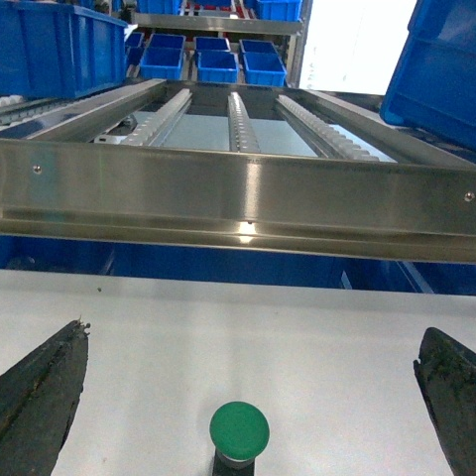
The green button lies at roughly 249 millimetres from the camera.
